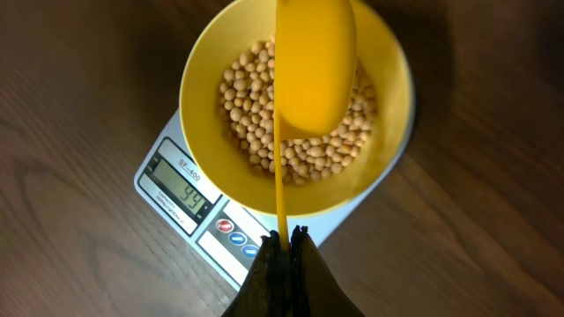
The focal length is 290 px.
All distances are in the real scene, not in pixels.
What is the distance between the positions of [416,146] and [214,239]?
17.1 centimetres

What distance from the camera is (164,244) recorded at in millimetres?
261

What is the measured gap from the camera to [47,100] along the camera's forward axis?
0.283 metres

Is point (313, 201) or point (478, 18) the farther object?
point (478, 18)

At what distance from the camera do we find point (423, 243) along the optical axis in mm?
212

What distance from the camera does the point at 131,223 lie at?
268 mm

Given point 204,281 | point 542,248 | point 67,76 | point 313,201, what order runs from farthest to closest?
point 67,76
point 204,281
point 542,248
point 313,201

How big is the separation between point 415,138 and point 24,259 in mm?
400

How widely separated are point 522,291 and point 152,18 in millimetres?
363

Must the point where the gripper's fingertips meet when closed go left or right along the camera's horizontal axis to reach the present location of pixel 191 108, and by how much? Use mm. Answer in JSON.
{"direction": "left", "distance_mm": 50}

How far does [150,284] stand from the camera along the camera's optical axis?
10.51 inches

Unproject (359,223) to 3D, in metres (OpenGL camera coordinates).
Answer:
(0.063, -0.051, -0.222)

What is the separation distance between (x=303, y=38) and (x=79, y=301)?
0.338 meters

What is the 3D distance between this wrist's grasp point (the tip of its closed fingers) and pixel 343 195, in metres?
0.067

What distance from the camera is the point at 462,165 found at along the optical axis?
204mm

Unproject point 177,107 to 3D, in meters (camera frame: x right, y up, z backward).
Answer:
(-0.090, 0.043, -0.252)

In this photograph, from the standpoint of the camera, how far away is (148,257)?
0.872ft

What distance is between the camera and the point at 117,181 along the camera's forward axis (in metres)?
0.269

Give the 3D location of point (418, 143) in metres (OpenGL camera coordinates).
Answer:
(0.102, 0.010, -0.210)

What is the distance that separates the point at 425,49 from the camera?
8.09 inches

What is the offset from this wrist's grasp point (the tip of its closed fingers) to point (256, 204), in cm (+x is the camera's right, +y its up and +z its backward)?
(-1.2, 0.9, -6.2)

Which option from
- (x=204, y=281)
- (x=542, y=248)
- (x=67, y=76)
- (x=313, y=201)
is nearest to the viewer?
(x=313, y=201)

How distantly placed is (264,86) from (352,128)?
60 mm

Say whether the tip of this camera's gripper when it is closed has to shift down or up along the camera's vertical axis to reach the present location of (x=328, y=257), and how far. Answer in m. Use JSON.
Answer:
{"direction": "down", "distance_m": 0.046}

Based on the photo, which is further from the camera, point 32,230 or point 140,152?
point 32,230

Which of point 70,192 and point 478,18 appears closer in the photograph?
point 478,18

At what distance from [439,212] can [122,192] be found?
10.70 inches
